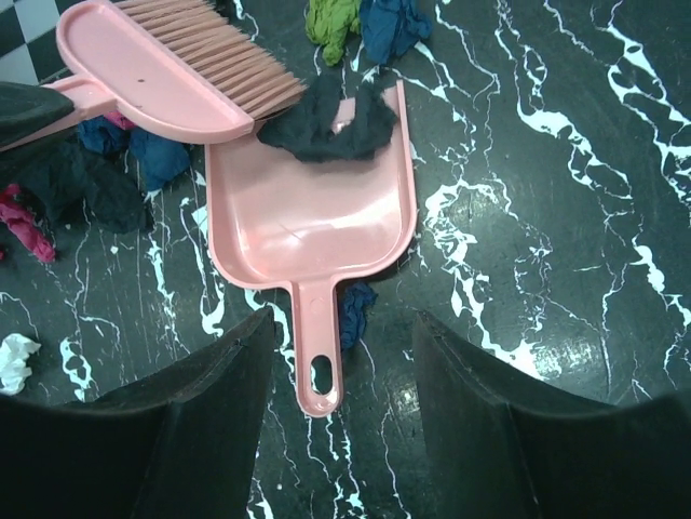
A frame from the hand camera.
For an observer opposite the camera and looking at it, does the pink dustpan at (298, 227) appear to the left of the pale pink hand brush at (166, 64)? yes
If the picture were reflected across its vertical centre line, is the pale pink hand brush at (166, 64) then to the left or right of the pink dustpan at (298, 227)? right
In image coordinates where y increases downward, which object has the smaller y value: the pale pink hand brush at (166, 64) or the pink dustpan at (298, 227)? the pale pink hand brush
